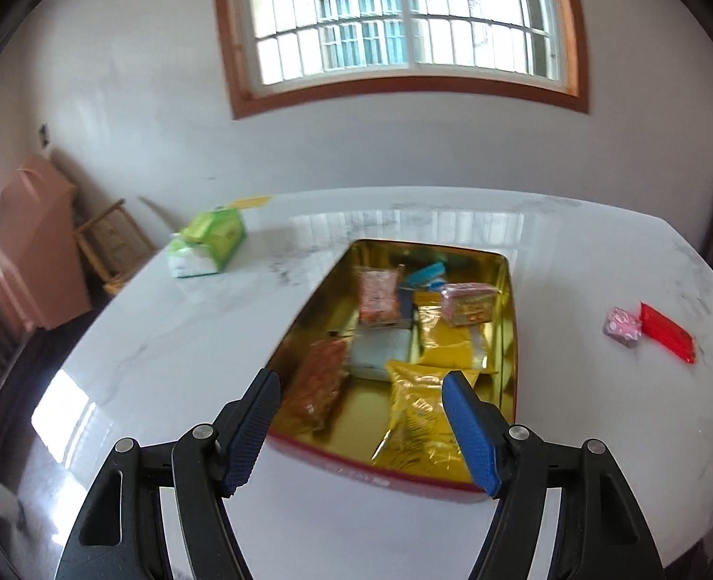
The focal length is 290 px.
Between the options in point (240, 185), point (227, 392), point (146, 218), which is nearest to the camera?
point (227, 392)

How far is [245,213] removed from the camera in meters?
0.603

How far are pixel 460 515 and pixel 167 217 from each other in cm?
175.4

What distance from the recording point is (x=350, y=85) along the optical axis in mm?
908

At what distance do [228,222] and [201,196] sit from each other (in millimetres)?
1046

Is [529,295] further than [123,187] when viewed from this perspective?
No

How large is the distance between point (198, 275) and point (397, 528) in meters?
0.434

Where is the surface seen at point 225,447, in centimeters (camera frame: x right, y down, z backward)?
(-3.7, 4.3, -6.6)

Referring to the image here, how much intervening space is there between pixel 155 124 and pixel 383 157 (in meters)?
1.163

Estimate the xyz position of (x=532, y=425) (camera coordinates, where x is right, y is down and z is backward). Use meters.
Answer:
(0.140, 0.106, -0.181)

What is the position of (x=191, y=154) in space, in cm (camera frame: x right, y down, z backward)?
(-79.4, -65.7, -112.3)

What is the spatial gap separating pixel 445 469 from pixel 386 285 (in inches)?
6.88

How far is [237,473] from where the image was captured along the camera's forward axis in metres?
0.065

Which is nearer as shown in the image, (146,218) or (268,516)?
(268,516)

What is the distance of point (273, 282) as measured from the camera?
378 millimetres

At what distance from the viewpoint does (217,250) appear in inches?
16.13

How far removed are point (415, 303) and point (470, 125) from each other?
3.289ft

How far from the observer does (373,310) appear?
0.253 metres

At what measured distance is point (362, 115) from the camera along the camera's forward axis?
0.978m

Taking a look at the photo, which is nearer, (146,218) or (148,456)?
(148,456)

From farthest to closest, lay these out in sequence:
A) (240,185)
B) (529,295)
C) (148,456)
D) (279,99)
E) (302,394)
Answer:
(240,185), (279,99), (529,295), (302,394), (148,456)

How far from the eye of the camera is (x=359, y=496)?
0.163 meters

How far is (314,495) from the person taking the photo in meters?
0.166
